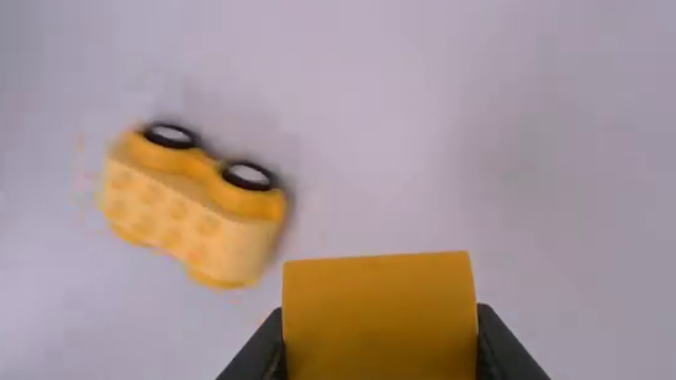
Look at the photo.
The yellow block near (380, 332) - up or down from the gripper axis in the wrist image?
=> up
Quick one: depth of the yellow block near (380, 332) (cm)? Just the number.
=> 7.6
